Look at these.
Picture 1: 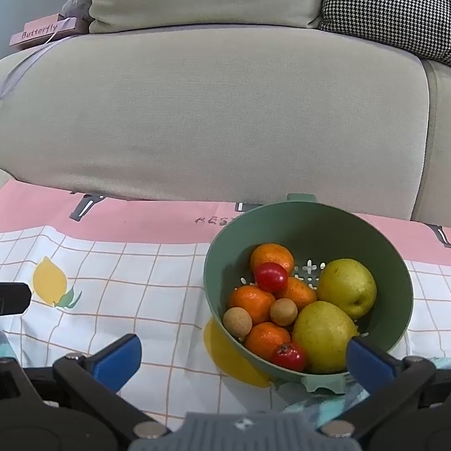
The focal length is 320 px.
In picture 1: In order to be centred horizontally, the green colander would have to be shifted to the left.
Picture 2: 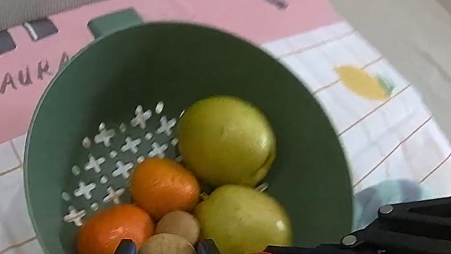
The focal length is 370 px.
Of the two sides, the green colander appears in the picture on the left.
